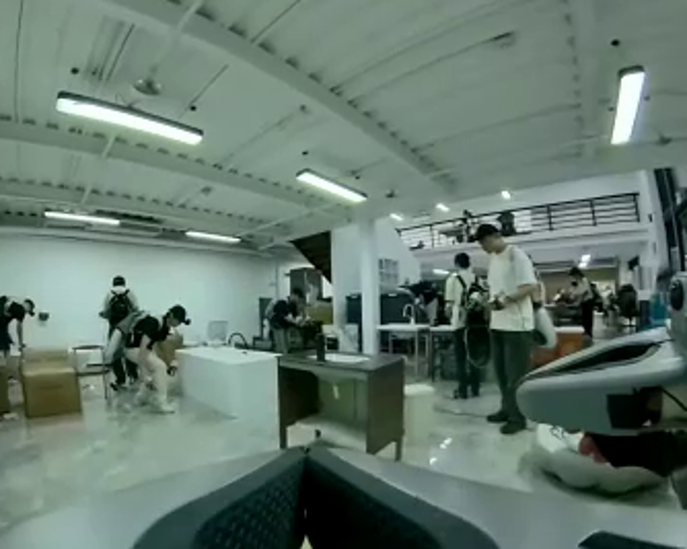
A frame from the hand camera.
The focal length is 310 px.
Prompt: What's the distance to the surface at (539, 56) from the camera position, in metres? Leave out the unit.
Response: 1.97

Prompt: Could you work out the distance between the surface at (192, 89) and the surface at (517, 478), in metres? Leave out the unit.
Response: 3.70

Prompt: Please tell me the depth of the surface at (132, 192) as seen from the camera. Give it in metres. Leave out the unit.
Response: 3.86

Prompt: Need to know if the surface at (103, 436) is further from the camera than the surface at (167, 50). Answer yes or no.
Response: yes

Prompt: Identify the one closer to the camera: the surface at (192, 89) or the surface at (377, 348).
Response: surface at (192, 89)

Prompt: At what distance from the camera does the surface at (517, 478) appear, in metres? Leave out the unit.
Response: 1.65

